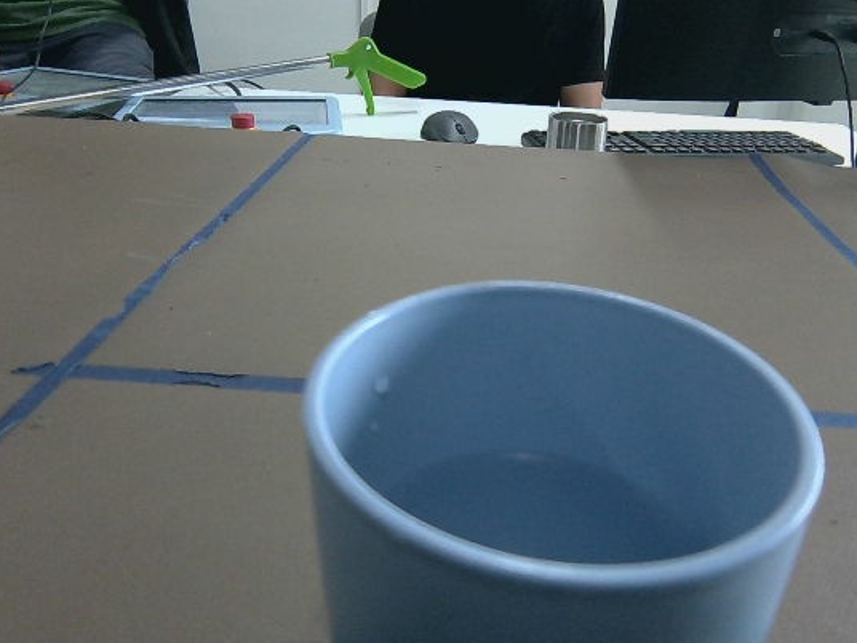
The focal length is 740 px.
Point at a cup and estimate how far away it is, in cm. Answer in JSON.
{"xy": [555, 463], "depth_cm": 16.1}
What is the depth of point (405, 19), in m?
1.482
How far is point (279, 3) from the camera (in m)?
2.451
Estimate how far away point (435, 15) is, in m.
1.467
